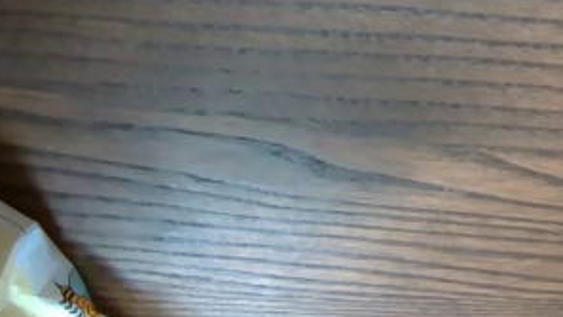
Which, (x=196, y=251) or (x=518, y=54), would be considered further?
(x=196, y=251)

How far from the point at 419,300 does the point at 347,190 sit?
55 millimetres

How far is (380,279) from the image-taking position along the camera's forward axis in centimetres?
20.9

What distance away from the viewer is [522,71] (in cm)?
17.6

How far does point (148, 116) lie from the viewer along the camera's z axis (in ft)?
0.580

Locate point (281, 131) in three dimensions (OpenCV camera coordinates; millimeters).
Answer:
(1, -8, 181)

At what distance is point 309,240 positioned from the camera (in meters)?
0.199

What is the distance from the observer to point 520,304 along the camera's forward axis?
0.724 feet

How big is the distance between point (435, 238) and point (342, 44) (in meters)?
0.076

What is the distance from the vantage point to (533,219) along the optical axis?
0.202 metres

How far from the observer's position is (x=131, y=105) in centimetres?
17.5

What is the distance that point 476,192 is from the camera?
19.5 cm

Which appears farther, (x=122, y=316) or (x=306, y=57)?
(x=122, y=316)

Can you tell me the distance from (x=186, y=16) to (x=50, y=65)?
36mm

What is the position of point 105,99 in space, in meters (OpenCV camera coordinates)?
(-0.045, -0.015, 0.174)

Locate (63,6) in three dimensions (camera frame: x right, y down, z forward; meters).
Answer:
(-0.051, -0.037, 0.162)

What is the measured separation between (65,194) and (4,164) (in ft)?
0.054

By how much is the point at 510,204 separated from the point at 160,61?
11.9cm

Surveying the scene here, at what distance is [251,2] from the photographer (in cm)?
16.3

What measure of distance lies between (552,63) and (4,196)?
0.525ft
